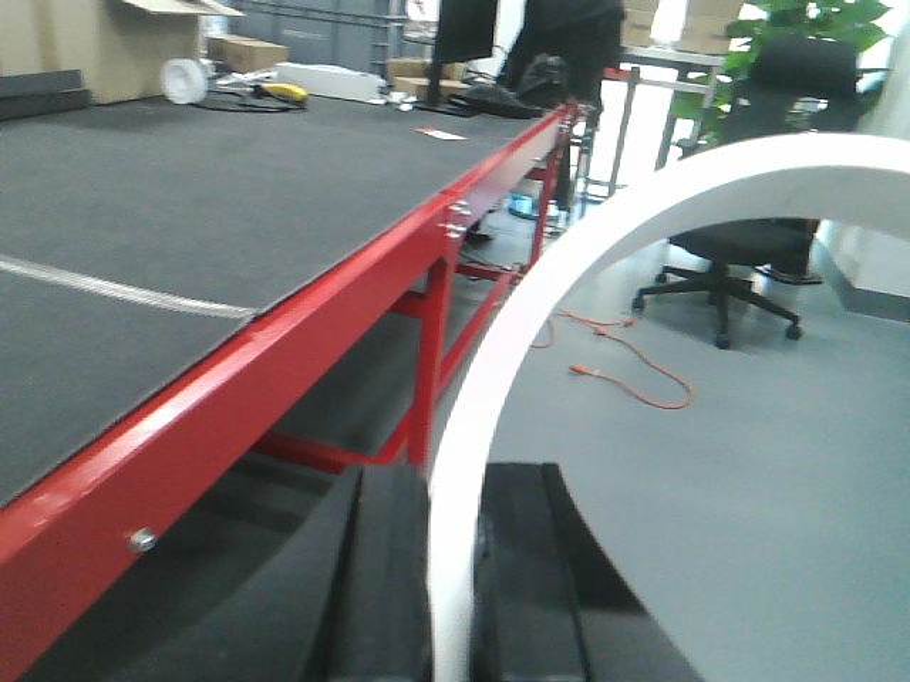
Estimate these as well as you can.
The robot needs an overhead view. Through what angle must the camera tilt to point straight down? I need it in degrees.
64 degrees
